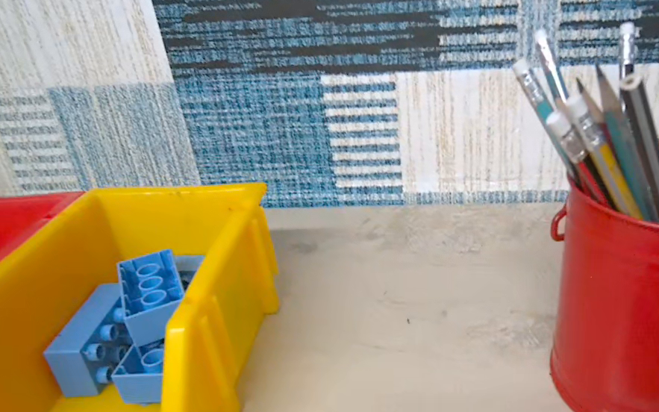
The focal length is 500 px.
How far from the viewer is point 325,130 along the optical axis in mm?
511

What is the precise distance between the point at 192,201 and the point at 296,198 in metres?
0.20

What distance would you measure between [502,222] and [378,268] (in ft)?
0.39

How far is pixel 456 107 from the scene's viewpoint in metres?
0.47

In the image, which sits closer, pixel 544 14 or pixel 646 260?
pixel 646 260

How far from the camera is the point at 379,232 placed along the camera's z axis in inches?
17.14

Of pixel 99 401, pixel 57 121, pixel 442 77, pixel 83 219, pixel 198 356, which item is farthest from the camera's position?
pixel 57 121

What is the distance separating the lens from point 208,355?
0.838 ft

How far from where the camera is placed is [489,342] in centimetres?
29.6

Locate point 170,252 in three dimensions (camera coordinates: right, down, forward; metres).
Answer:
(-0.096, 0.030, 0.349)

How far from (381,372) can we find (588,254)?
0.14 m

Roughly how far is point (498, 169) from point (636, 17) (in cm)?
16.9

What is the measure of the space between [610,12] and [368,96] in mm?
222

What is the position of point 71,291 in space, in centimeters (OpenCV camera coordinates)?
(-15.2, 5.1, 34.3)

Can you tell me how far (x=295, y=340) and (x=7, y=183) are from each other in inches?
17.10

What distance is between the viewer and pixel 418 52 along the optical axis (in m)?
0.46

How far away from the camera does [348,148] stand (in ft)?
1.68

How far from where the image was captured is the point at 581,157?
180 millimetres

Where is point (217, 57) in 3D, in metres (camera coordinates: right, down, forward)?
(-0.095, -0.125, 0.509)

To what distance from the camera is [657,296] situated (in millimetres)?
184

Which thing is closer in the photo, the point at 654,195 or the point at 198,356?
the point at 654,195

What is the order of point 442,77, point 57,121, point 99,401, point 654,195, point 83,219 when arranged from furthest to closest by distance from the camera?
point 57,121 → point 442,77 → point 83,219 → point 99,401 → point 654,195

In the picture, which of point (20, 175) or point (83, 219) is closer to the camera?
point (83, 219)
